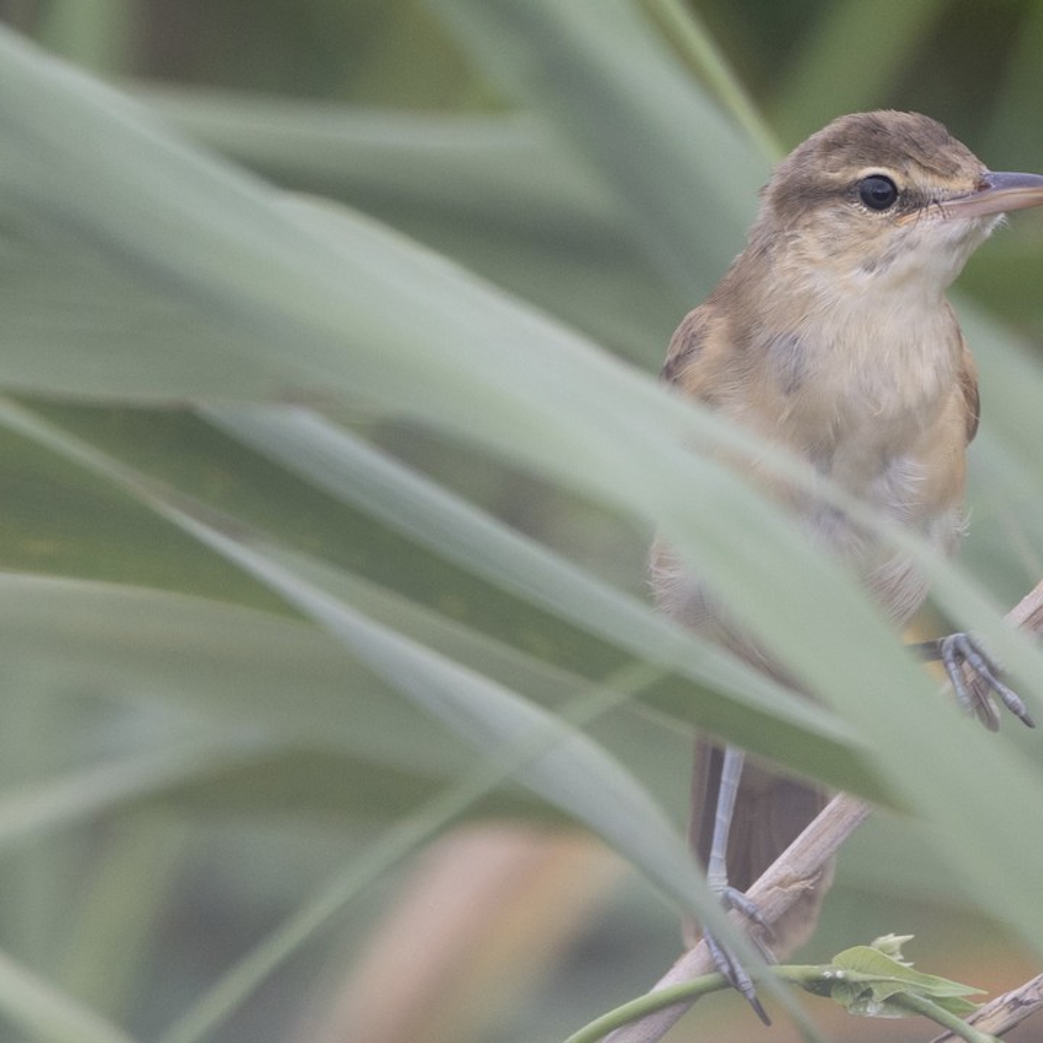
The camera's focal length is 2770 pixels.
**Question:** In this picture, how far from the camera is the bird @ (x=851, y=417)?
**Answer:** About 0.363 m

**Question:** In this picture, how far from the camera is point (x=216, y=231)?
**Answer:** About 0.240 m

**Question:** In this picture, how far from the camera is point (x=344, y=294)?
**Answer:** About 0.240 m

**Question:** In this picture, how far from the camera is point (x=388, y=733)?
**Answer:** About 0.384 m

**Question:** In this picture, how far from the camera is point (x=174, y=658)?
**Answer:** About 0.369 m

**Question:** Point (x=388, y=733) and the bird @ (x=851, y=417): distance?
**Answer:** About 0.080 m

